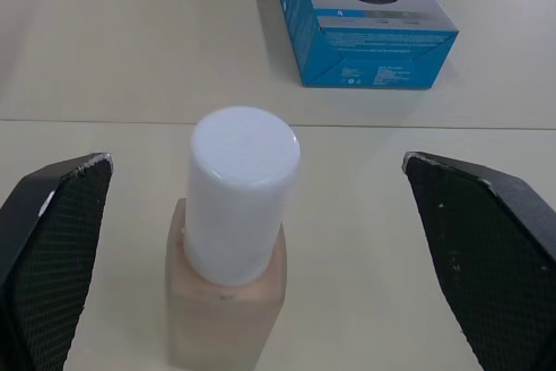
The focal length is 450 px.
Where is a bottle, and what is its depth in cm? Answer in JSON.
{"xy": [226, 241], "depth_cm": 10.8}
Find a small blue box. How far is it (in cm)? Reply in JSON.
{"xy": [367, 26], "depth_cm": 25.1}
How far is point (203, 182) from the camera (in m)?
0.10
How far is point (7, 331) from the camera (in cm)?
5.8
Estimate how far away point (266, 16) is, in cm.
33.3
